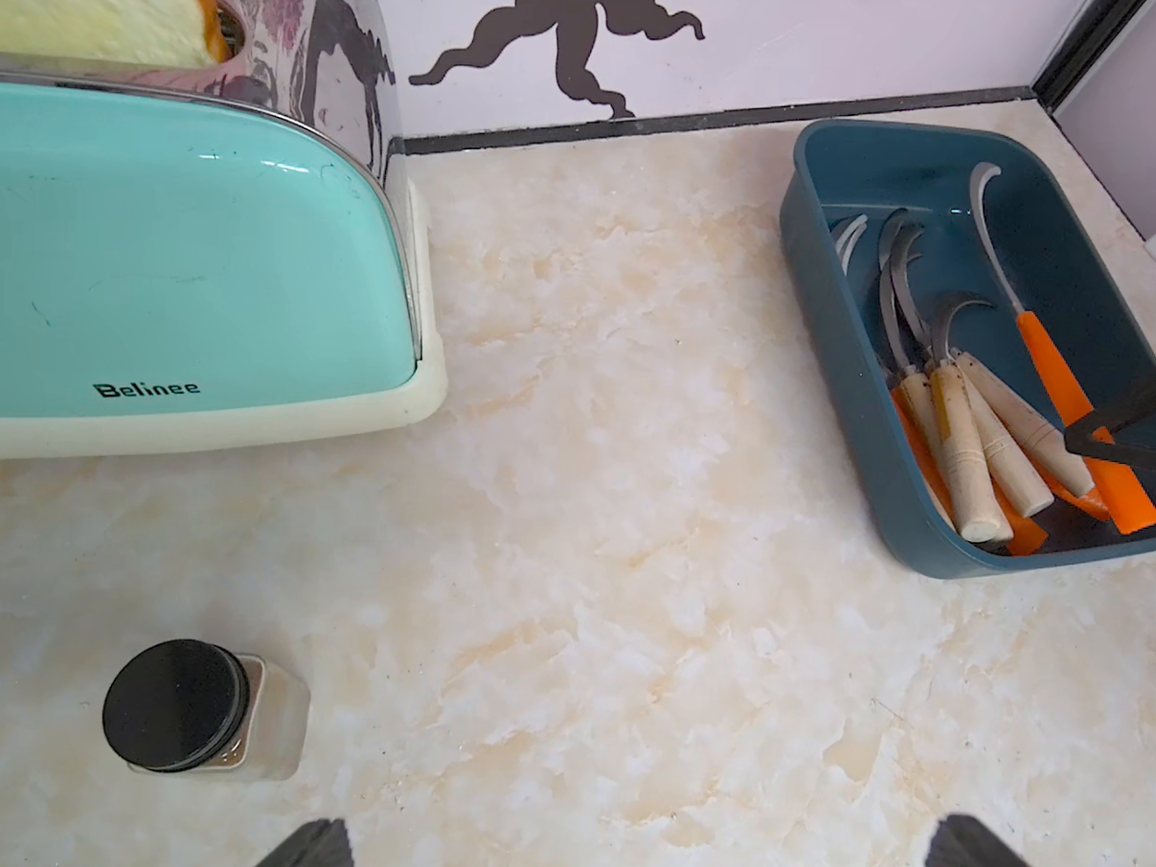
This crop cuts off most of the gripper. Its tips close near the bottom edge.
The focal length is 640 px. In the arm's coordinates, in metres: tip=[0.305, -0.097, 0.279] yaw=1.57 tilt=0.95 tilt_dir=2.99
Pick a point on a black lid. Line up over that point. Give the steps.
Black lid: at (182, 704)
Going straight down, the gripper lands at: (530, 845)
Gap right in the picture ≈ -0.131 m
Gap up in the picture ≈ 0.044 m
Picture right, in the arm's axes = (cos(yaw), sin(yaw)) = (cos(1.57), sin(1.57)) = (0.001, 1.000)
Picture up, in the arm's axes = (-sin(yaw), cos(yaw)) = (-1.000, 0.001)
Move = gap right · picture right + gap up · picture up = -0.131 · (0.001, 1.000) + 0.044 · (-1.000, 0.001) = (-0.044, -0.131) m
Goal = tip + move = (0.305, -0.097) + (-0.044, -0.131) = (0.261, -0.228) m
Distance to move = √((-0.044)² + (-0.131)²) = 0.138 m
Lined up before the move (within 0.02 m)? 0.138 ≥ 0.02, so no
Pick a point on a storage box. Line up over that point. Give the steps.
Storage box: at (820, 343)
Going straight down, the gripper lands at: (530, 845)
Gap right in the picture ≈ 0.195 m
Gap up in the picture ≈ 0.314 m
Picture right, in the arm's axes = (cos(yaw), sin(yaw)) = (cos(1.57), sin(1.57)) = (0.001, 1.000)
Picture up, in the arm's axes = (-sin(yaw), cos(yaw)) = (-1.000, 0.001)
Move = gap right · picture right + gap up · picture up = 0.195 · (0.001, 1.000) + 0.314 · (-1.000, 0.001) = (-0.314, 0.195) m
Goal = tip + move = (0.305, -0.097) + (-0.314, 0.195) = (-0.009, 0.098) m
Distance to move = √((-0.314)² + 0.195²) = 0.370 m
Lined up before the move (within 0.02 m)? 0.370 ≥ 0.02, so no
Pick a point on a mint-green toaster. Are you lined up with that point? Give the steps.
Mint-green toaster: at (56, 263)
Going straight down, the gripper lands at: (530, 845)
Gap right in the picture ≈ -0.199 m
Gap up in the picture ≈ 0.187 m
Picture right, in the arm's axes = (cos(yaw), sin(yaw)) = (cos(1.57), sin(1.57)) = (0.001, 1.000)
Picture up, in the arm's axes = (-sin(yaw), cos(yaw)) = (-1.000, 0.001)
Move = gap right · picture right + gap up · picture up = -0.199 · (0.001, 1.000) + 0.187 · (-1.000, 0.001) = (-0.187, -0.199) m
Goal = tip + move = (0.305, -0.097) + (-0.187, -0.199) = (0.118, -0.296) m
Distance to move = √((-0.187)² + (-0.199)²) = 0.273 m
Lined up (within 0.02 m)? 0.273 ≥ 0.02, so no
